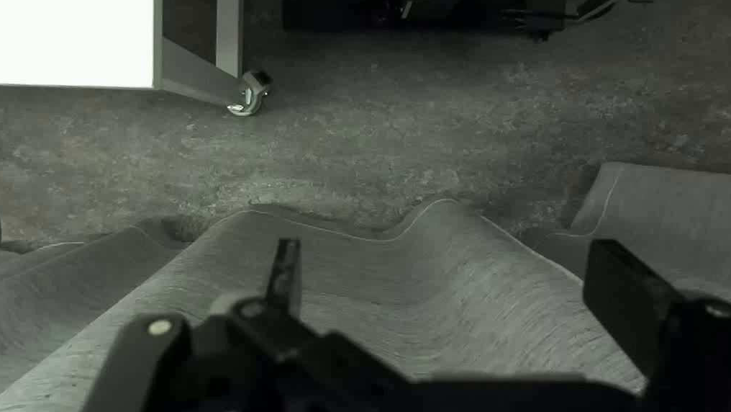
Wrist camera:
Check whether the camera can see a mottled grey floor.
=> yep
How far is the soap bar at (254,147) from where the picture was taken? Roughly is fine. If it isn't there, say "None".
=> None
